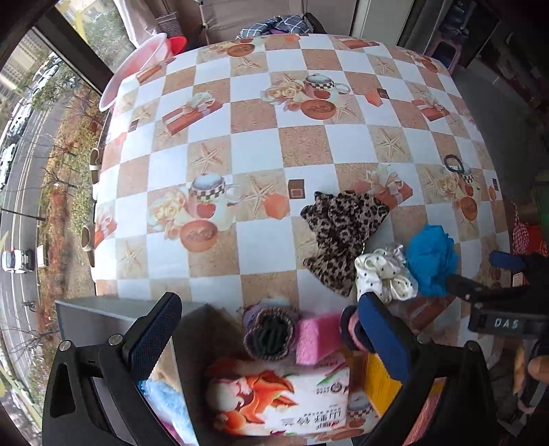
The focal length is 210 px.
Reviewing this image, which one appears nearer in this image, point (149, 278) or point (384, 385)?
point (384, 385)

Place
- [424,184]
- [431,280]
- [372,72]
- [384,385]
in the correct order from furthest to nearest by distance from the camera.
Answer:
[372,72], [424,184], [431,280], [384,385]

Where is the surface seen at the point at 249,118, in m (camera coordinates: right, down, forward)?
(-0.028, -0.166, 0.269)

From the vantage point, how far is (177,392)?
19.9cm

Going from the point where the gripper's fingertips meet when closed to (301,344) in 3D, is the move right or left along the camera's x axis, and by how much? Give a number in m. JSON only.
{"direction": "right", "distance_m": 0.030}

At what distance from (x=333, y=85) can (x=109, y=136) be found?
418mm

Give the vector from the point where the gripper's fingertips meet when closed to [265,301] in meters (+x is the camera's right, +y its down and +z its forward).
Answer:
(-0.004, 0.044, 0.109)

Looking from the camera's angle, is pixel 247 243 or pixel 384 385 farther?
pixel 247 243

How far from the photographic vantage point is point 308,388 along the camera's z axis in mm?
163

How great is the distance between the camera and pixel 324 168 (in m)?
0.254

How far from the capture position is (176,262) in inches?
9.95

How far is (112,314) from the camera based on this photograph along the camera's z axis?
0.495 ft

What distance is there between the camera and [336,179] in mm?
251

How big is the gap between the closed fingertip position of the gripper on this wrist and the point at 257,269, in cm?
11.5

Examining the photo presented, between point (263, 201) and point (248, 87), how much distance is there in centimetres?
19.7

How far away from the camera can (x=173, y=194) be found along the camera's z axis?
0.865ft

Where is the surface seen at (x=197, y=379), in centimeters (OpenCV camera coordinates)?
(-7.3, 14.8, 16.8)

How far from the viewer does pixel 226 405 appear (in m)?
0.163

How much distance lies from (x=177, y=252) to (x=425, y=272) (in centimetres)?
30.2

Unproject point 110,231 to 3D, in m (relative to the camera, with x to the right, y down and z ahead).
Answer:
(-0.252, -0.005, 0.265)

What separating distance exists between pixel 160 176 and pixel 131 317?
200mm

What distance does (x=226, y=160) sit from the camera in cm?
26.4

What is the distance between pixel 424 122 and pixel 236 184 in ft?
1.096

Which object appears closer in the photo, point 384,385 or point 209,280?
point 384,385

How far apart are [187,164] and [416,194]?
1.070 feet

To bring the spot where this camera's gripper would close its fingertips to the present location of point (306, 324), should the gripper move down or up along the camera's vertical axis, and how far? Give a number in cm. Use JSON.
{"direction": "down", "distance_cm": 4.7}

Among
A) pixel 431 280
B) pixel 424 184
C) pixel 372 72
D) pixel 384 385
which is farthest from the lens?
pixel 372 72
